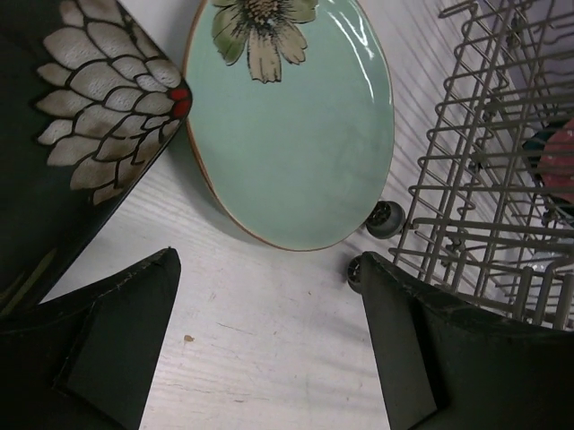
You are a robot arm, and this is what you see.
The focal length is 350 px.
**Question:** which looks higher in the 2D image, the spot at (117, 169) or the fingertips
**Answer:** the spot at (117, 169)

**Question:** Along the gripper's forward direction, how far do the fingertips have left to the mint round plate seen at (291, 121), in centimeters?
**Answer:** 13.4 cm

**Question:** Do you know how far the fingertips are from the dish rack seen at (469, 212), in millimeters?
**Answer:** 415 mm

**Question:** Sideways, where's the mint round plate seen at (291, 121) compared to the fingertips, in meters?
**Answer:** right by 0.013 m

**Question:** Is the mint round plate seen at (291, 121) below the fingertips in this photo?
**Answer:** no

